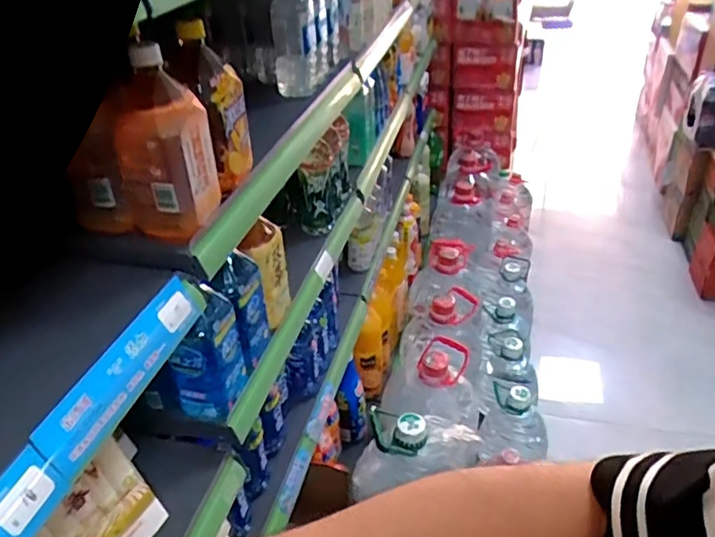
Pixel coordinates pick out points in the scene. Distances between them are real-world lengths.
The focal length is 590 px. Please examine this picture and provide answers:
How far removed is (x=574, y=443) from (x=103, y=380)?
1453mm

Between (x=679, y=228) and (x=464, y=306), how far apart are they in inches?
50.53

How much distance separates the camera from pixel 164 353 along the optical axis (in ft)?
1.861

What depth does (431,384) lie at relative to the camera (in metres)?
1.354

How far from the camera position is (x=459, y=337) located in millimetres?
1698

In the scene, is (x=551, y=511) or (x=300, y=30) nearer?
(x=551, y=511)

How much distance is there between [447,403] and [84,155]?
963mm

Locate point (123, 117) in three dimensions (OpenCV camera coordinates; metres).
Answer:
(-0.225, -0.144, 0.569)

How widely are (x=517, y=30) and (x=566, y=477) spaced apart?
6.208ft

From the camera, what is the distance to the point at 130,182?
0.606m

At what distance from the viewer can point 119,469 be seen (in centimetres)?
68.8

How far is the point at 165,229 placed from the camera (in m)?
0.634

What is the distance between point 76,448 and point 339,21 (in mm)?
859

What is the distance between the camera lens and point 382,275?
1657mm

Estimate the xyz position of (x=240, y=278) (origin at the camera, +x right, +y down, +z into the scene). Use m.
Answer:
(-0.155, 0.013, 0.789)

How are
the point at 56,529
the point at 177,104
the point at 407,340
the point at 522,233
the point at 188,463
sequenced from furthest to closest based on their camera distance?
the point at 522,233 → the point at 407,340 → the point at 188,463 → the point at 56,529 → the point at 177,104

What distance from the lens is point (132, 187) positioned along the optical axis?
0.609 metres

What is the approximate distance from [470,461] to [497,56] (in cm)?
136.6

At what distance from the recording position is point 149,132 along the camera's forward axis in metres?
0.563

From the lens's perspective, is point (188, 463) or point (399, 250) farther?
point (399, 250)

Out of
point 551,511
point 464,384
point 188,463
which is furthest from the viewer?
point 464,384

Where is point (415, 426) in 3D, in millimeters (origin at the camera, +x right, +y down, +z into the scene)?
(115, 312, 1177)

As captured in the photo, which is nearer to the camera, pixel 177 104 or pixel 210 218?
pixel 177 104
